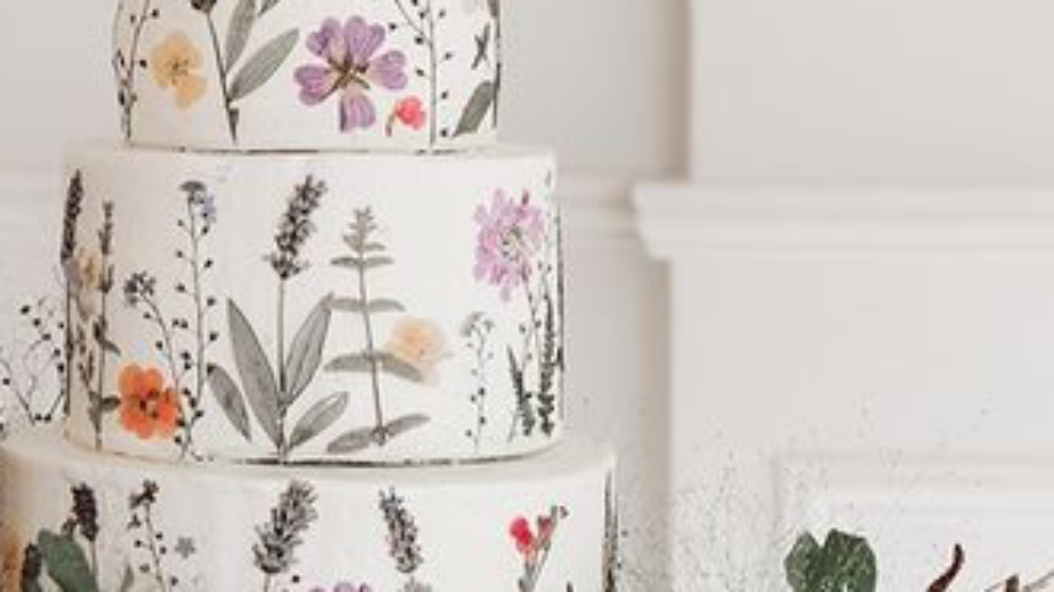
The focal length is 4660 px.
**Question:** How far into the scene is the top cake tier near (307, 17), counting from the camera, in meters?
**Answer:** ~1.9 m

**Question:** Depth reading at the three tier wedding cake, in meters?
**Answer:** ~1.9 m

